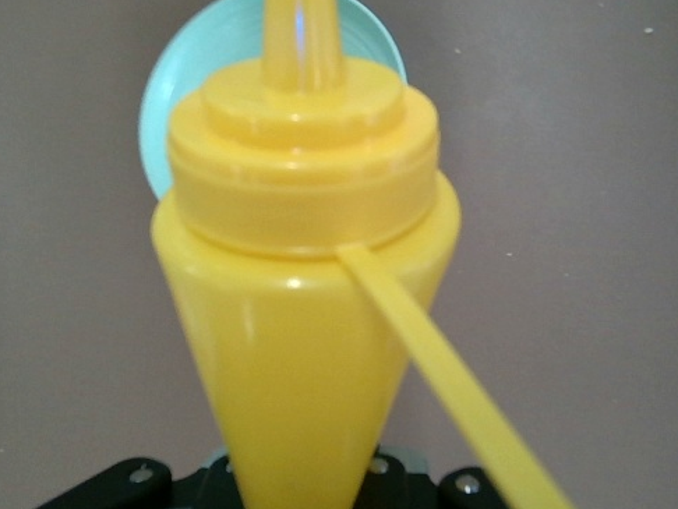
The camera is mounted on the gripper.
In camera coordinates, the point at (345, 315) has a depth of 7 cm.
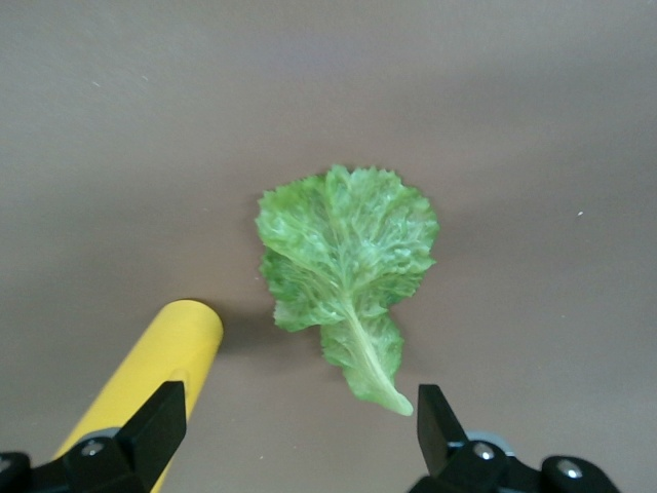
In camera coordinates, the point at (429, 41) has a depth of 22 cm.
